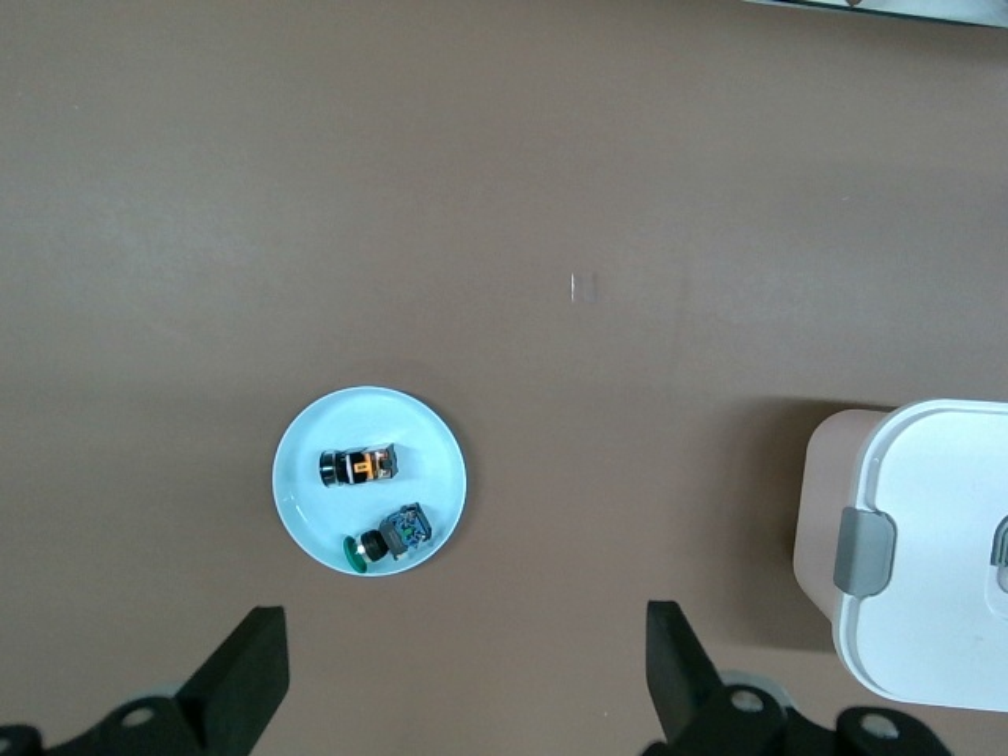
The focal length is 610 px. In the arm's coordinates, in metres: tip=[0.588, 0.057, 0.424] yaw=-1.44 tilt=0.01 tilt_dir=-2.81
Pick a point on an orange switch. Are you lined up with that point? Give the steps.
Orange switch: at (361, 465)
Where the gripper would land: (498, 404)
Error right in the picture ≈ -0.128 m
Error up in the picture ≈ -0.050 m
Picture right, in the arm's axes = (cos(yaw), sin(yaw)) = (cos(-1.44), sin(-1.44)) = (0.130, -0.991)
Picture up, in the arm's axes = (-sin(yaw), cos(yaw)) = (0.991, 0.130)
Move = error right × picture right + error up × picture up = -0.128 × (0.130, -0.991) + (-0.050) × (0.991, 0.130) = (-0.066, 0.120) m
Target = tip + move = (0.588, 0.057) + (-0.066, 0.120) = (0.522, 0.177) m
Distance to move = √((-0.066)² + 0.120²) = 0.137 m
Lined up (within 0.02 m)? 0.137 ≥ 0.02, so no
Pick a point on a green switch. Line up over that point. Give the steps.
Green switch: at (389, 536)
Where the gripper would land: (498, 404)
Error right in the picture ≈ -0.106 m
Error up in the picture ≈ -0.123 m
Picture right, in the arm's axes = (cos(yaw), sin(yaw)) = (cos(-1.44), sin(-1.44)) = (0.130, -0.991)
Picture up, in the arm's axes = (-sin(yaw), cos(yaw)) = (0.991, 0.130)
Move = error right × picture right + error up × picture up = -0.106 × (0.130, -0.991) + (-0.123) × (0.991, 0.130) = (-0.136, 0.089) m
Target = tip + move = (0.588, 0.057) + (-0.136, 0.089) = (0.452, 0.146) m
Distance to move = √((-0.136)² + 0.089²) = 0.163 m
Already lined up (within 0.02 m)? 0.163 ≥ 0.02, so no
